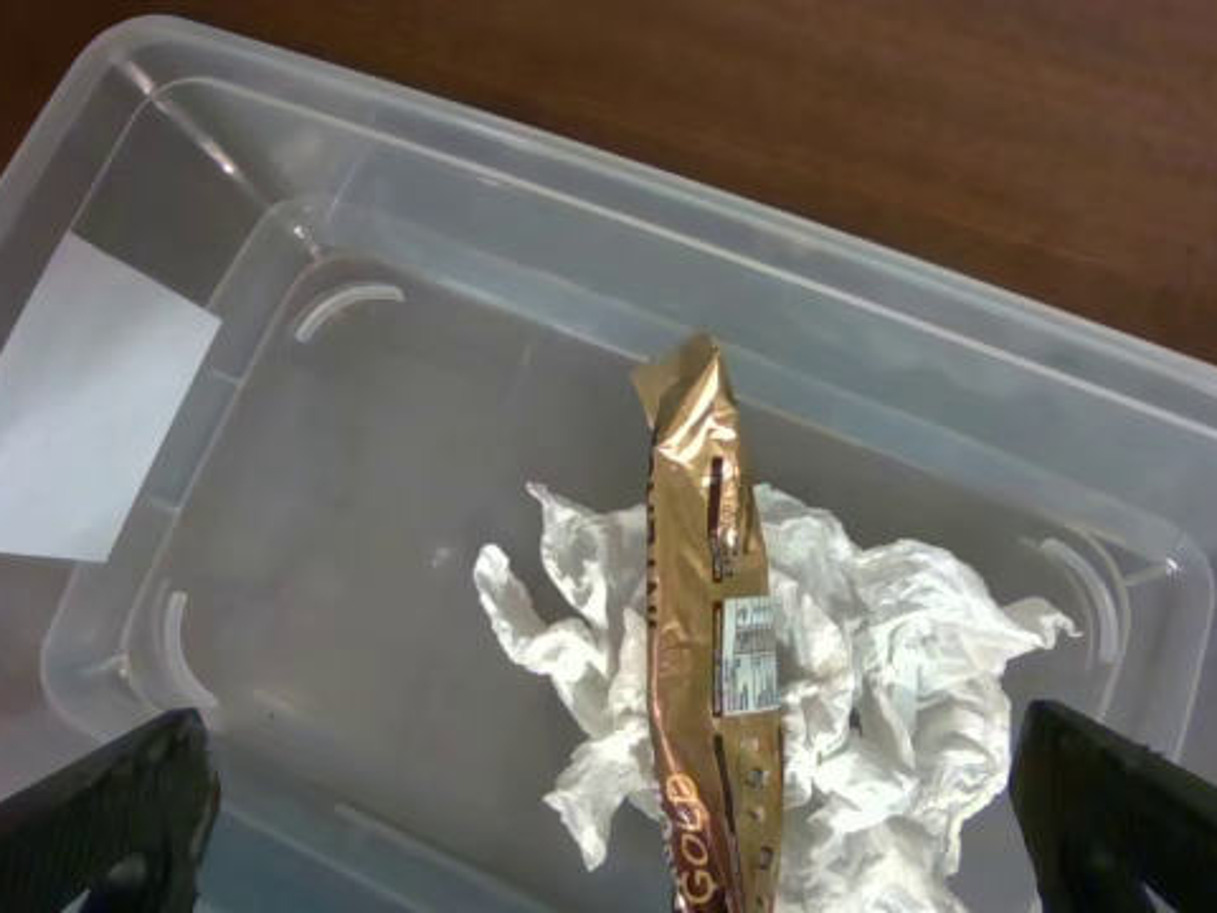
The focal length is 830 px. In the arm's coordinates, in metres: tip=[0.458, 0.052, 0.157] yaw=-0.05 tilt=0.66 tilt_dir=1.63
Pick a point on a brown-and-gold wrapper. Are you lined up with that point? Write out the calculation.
Brown-and-gold wrapper: pixel (711, 625)
Where the gripper would land, going straight down: (655, 683)
Error right in the picture ≈ 0.014 m
Error up in the picture ≈ 0.015 m
Picture right, in the arm's axes = (cos(yaw), sin(yaw)) = (cos(-0.05), sin(-0.05)) = (0.999, -0.050)
Picture up, in the arm's axes = (-sin(yaw), cos(yaw)) = (0.050, 0.999)
Move = error right * picture right + error up * picture up = 0.014 * (0.999, -0.050) + 0.015 * (0.050, 0.999) = (0.015, 0.014) m
New position = tip + move = (0.458, 0.052) + (0.015, 0.014) = (0.473, 0.066) m
Length of the move = sqrt(0.015^2 + 0.014^2) = 0.021 m
Lined up (within 0.02 m)? 0.021 >= 0.02, so no
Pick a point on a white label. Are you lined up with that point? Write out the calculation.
White label: pixel (751, 693)
Where the gripper would land, going straight down: (655, 683)
Error right in the picture ≈ 0.025 m
Error up in the picture ≈ -0.003 m
Picture right, in the arm's axes = (cos(yaw), sin(yaw)) = (cos(-0.05), sin(-0.05)) = (0.999, -0.050)
Picture up, in the arm's axes = (-sin(yaw), cos(yaw)) = (0.050, 0.999)
Move = error right * picture right + error up * picture up = 0.025 * (0.999, -0.050) + (-0.003) * (0.050, 0.999) = (0.025, -0.004) m
New position = tip + move = (0.458, 0.052) + (0.025, -0.004) = (0.483, 0.048) m
Length of the move = sqrt(0.025^2 + (-0.004)^2) = 0.025 m
Lined up (within 0.02 m)? 0.025 >= 0.02, so no
